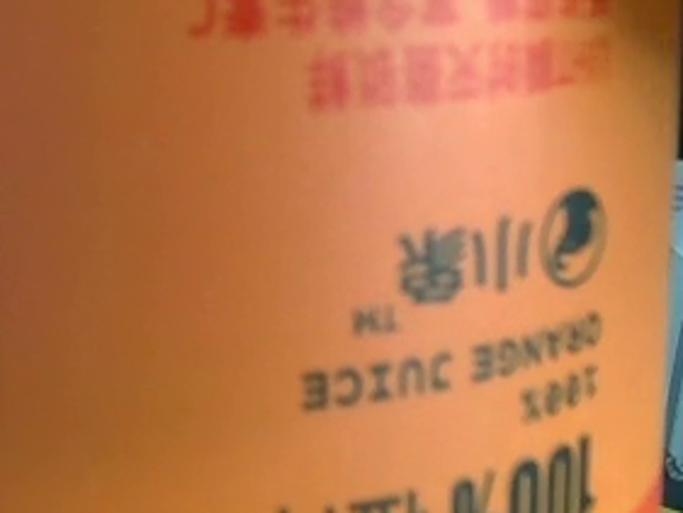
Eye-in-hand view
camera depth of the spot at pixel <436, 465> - 5 cm
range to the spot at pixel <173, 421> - 5 cm
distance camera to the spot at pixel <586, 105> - 5 cm
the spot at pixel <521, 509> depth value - 5 cm
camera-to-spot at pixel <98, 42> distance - 4 cm
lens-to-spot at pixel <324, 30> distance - 4 cm
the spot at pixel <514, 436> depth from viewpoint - 5 cm
